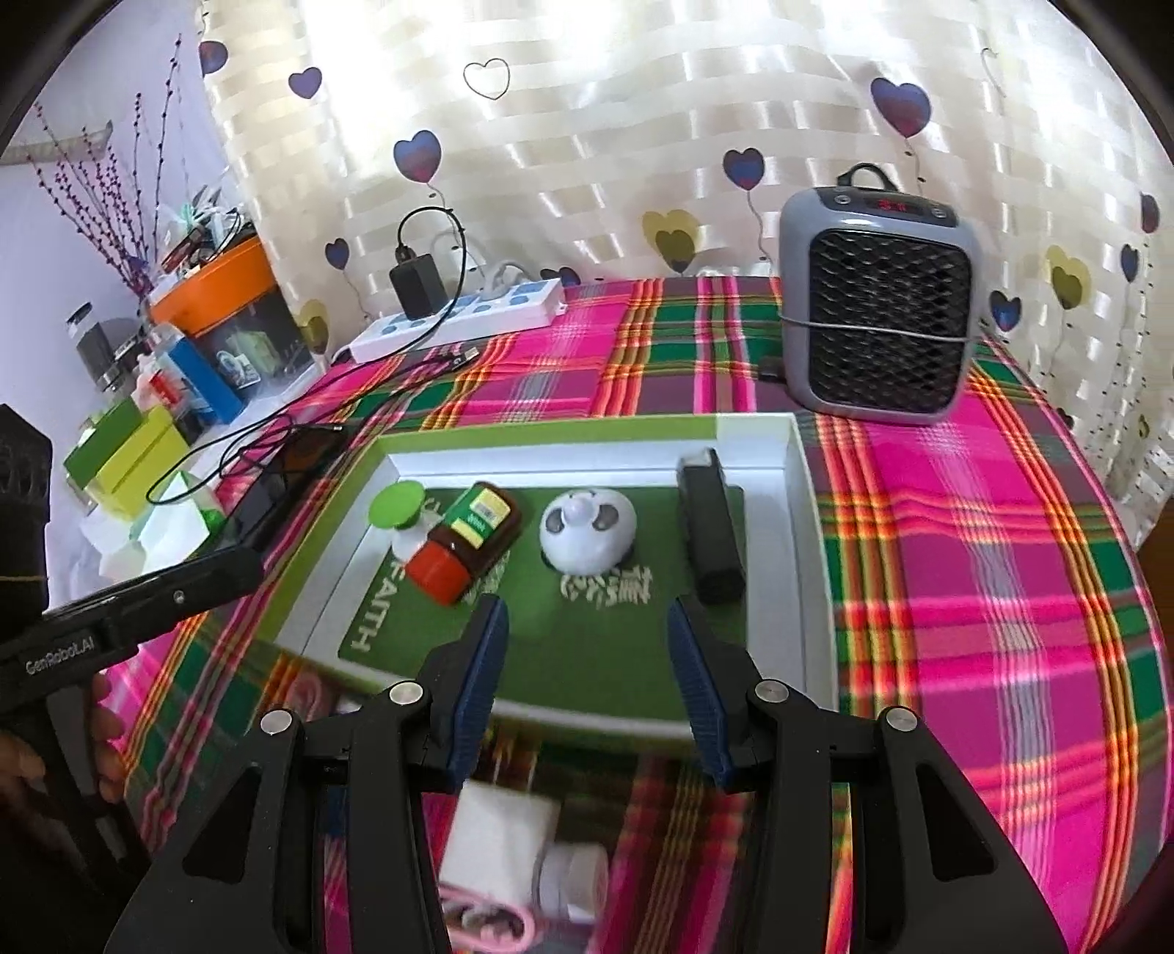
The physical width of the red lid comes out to 2.7cm.
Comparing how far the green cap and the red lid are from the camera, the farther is the green cap.
